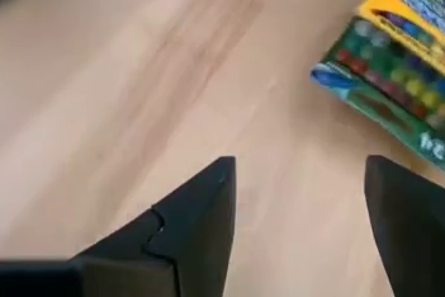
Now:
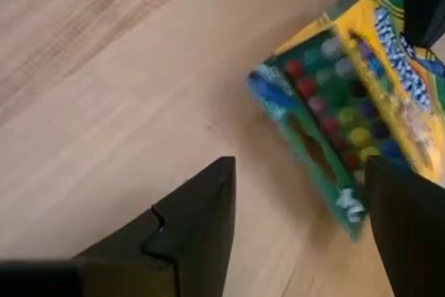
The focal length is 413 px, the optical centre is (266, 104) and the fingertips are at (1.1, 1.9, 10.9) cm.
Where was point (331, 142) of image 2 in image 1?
[395, 101]
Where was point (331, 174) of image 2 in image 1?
[405, 126]
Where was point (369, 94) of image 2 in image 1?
[408, 51]
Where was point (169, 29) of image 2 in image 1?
[246, 56]
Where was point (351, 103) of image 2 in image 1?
[397, 64]
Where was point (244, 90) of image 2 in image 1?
[311, 85]
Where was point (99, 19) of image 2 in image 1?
[201, 65]
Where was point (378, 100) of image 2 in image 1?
[418, 53]
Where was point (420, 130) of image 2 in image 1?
out of view
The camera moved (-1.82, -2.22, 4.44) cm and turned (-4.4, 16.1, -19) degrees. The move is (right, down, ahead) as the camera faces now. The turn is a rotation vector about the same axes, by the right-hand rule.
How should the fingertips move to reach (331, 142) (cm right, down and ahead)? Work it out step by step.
In image 1: (395, 101)
Lens distortion: small
With the camera's turn undone = (395, 101) rotated by (4.4, -16.1, 19) degrees = (276, 92)
Disparity in x = 276 - 331 = -55 px
Pixels from centre = 276 - 266 = 10 px
Depth = (focal length * move right - pixels from centre * move ahead) / disparity = (413 * (-1.82) - 10 * 4.44) / (-55) = (-751.66 - 44.4) / (-55) = -796.06 / (-55) = 14.5 cm
Right of the camera = (x - centre x) * depth / focal length = (331 - 266) * 14.5 / 413 = 2.3 cm
Down from the camera = (y - centre y) * depth / focal length = (142 - 104) * 14.5 / 413 = 1.3 cm
Offset = (right, down, depth) - fingertips = (2.3, 1.3, 14.5) - (1.1, 1.9, 10.9) = (1.2, -0.6, 3.6) cm
Would the fingertips close on that exact spot? no
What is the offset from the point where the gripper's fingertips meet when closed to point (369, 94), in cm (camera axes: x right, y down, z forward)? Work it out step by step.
In image 1: (408, 51)
Lens distortion: small
With the camera's turn undone = (408, 51) rotated by (4.4, -16.1, 19) degrees = (303, 51)
Disparity in x = 303 - 369 = -66 px
Pixels from centre = 303 - 266 = 37 px
Depth = (focal length * move right - pixels from centre * move ahead) / disparity = (413 * (-1.82) - 37 * 4.44) / (-66) = (-751.66 - 164.28) / (-66) = -915.94 / (-66) = 13.9 cm
Right of the camera = (x - centre x) * depth / focal length = (369 - 266) * 13.9 / 413 = 3.5 cm
Down from the camera = (y - centre y) * depth / focal length = (94 - 104) * 13.9 / 413 = -0.3 cm
Offset = (right, down, depth) - fingertips = (3.5, -0.3, 13.9) - (1.1, 1.9, 10.9) = (2.4, -2.2, 3.0) cm
Would the fingertips close on that exact spot? no
